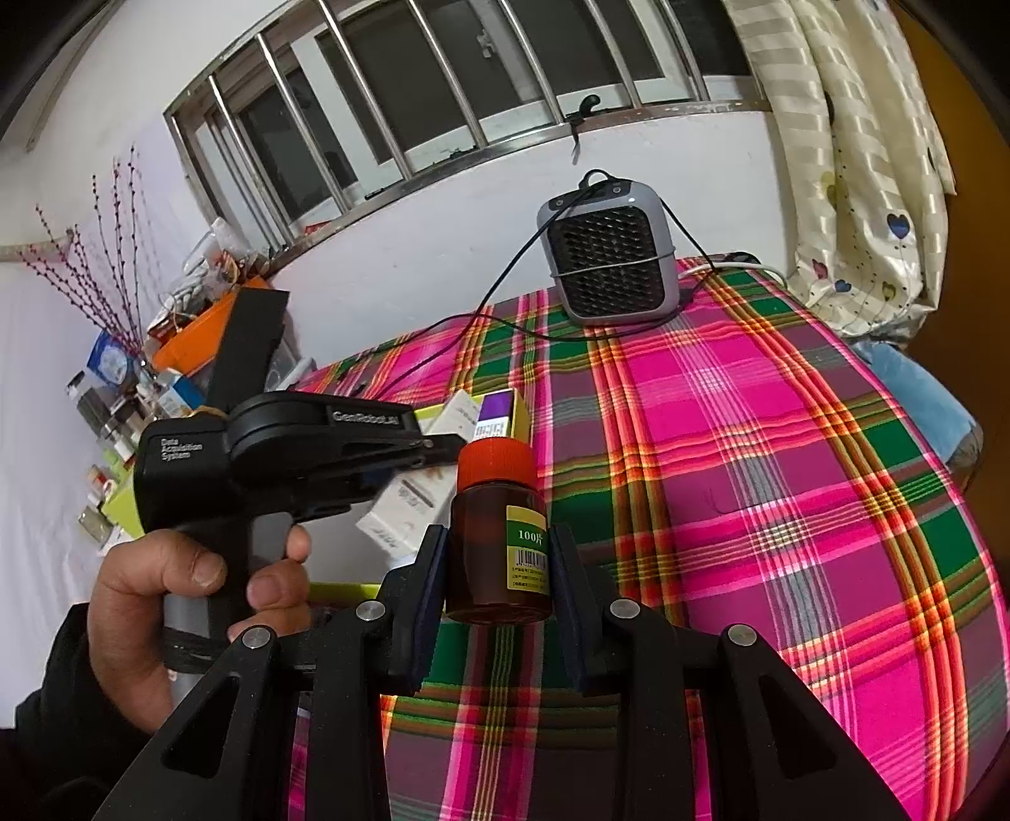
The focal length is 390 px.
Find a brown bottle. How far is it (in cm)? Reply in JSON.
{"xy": [499, 583], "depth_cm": 9.6}
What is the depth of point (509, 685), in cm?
15.3
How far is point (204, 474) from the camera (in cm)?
10.3
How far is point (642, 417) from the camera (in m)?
0.251
